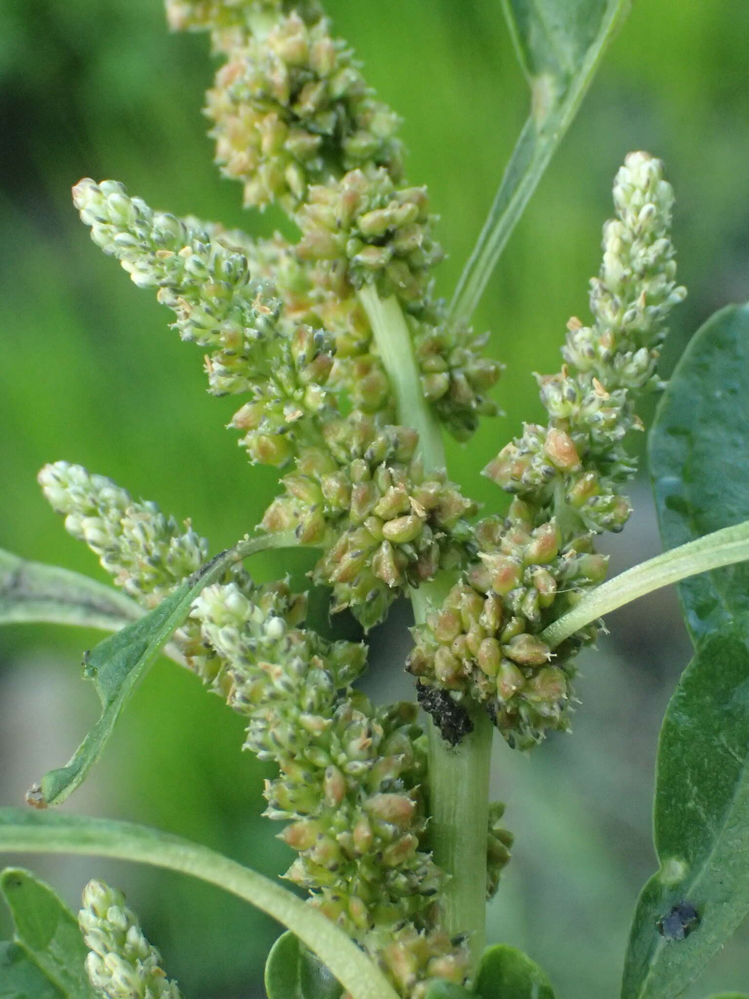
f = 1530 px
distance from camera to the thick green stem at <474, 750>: 8.3 centimetres
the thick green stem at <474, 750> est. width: 0.3 centimetres
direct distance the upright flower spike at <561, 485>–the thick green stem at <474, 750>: 1.5 centimetres
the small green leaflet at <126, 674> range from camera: 7.8 centimetres
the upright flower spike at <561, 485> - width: 0.8 centimetres
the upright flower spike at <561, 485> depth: 8.5 centimetres
